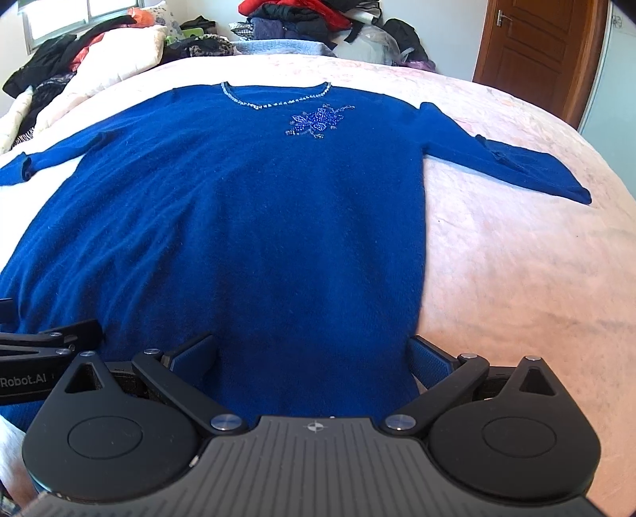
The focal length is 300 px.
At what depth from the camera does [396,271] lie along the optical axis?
0.555 ft

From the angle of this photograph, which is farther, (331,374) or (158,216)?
(158,216)

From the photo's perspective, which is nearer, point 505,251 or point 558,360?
point 558,360

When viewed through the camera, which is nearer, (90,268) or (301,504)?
(301,504)

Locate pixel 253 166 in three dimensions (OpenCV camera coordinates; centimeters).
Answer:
(-5.3, -8.6, 24.2)

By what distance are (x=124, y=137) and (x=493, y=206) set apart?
43.0cm

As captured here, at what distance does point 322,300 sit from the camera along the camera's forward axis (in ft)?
0.505

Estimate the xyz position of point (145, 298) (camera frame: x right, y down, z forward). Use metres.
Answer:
(-0.098, 0.019, 0.151)

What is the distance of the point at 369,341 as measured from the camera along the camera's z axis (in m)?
0.138

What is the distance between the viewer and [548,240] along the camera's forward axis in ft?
0.649

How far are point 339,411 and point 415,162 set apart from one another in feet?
0.731

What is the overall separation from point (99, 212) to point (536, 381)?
0.301 meters

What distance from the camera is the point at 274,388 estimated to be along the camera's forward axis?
125mm

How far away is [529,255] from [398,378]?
152 millimetres

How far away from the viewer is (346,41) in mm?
1451

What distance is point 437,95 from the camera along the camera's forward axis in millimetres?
461

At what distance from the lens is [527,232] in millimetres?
201
